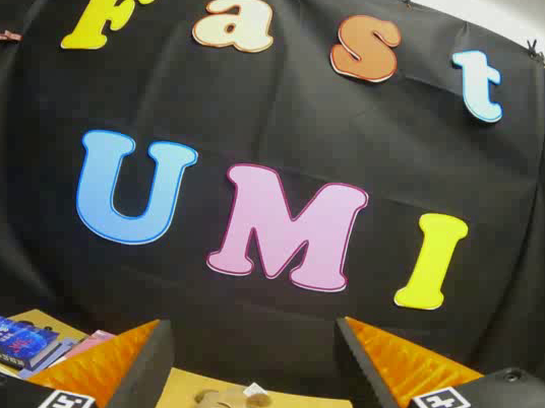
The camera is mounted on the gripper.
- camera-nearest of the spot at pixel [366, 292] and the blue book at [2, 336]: The blue book at [2, 336]
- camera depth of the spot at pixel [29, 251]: 83cm
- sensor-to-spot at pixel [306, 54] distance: 83cm
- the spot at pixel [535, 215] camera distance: 81cm
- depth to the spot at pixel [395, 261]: 82cm
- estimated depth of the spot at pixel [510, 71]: 83cm
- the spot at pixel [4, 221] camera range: 83cm
